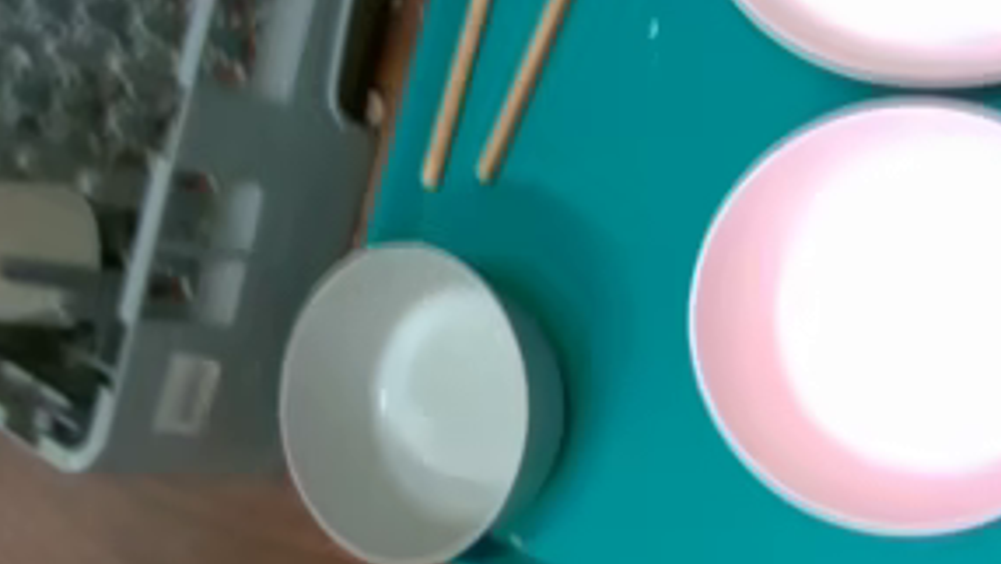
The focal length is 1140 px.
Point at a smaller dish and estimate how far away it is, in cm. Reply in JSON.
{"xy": [418, 366], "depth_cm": 47.7}
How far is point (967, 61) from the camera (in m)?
0.341
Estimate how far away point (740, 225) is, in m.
0.350
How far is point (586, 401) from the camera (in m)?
0.429
